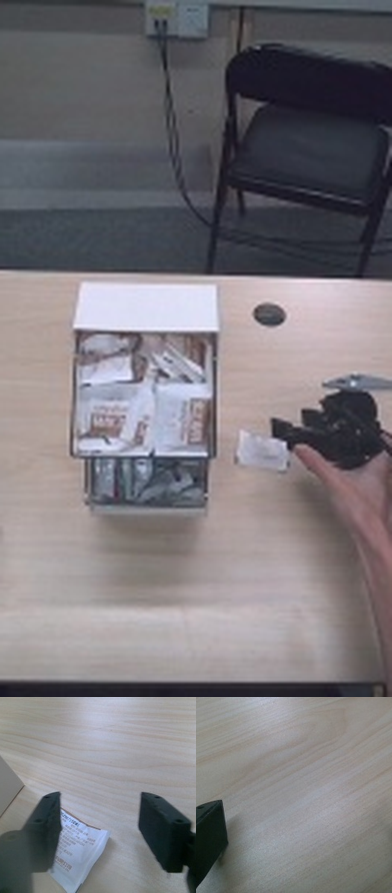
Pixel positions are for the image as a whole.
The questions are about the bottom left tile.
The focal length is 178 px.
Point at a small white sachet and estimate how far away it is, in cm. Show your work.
Position in the image: (79, 854)
Edge pixels: (57, 880), (85, 824)
Apparent span = sqrt((85 - 57)^2 + (880 - 824)^2) = 63 px
Actual span ≈ 4.5 cm
Depth = focal length * actual span / apparent span = 178 * 4.5 / 63 = 12.7 cm
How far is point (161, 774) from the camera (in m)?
0.155
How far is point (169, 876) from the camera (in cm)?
11.2
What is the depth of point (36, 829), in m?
0.070
